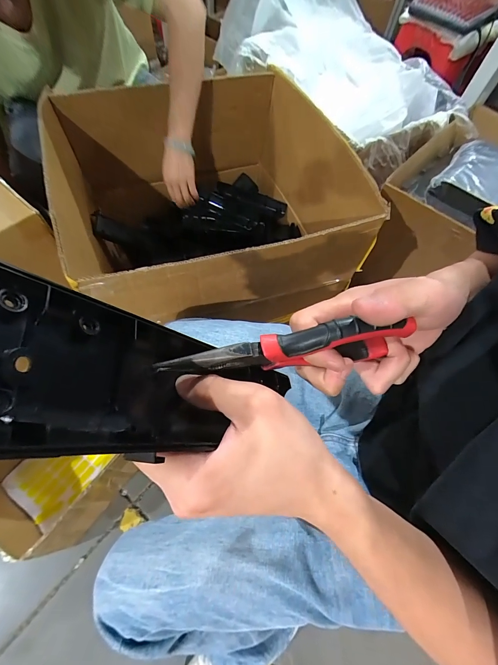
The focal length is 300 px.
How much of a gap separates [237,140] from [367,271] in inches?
21.32

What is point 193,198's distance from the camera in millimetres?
735

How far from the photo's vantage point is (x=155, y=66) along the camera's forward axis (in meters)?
1.353

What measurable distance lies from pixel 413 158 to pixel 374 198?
25.6 cm

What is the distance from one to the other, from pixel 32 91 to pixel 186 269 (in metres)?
0.651

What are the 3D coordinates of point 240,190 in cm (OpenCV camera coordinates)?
(-2.8, -45.6, 97.4)

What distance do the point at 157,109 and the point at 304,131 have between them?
13.11 inches

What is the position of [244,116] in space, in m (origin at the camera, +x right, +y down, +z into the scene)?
(-0.012, -0.577, 0.808)

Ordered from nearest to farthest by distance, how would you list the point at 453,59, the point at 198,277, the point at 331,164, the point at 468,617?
the point at 468,617 → the point at 198,277 → the point at 331,164 → the point at 453,59

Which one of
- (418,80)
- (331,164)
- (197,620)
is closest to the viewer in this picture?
(197,620)

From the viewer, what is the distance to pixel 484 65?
0.717 metres

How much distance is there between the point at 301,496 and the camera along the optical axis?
0.160 m

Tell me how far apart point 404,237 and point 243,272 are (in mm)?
391

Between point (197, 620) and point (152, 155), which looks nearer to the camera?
point (197, 620)

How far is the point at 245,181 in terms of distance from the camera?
3.213 ft

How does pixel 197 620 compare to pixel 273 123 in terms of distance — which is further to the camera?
pixel 273 123

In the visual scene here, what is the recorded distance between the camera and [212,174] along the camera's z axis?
3.105 ft

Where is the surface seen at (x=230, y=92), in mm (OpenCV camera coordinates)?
(-45, -587, 739)

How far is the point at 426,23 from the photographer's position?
1.109 m

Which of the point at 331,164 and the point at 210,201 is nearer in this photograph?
the point at 331,164

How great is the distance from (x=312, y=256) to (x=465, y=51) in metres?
1.229

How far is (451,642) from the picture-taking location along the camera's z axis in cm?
19.8

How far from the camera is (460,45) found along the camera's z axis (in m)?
1.046
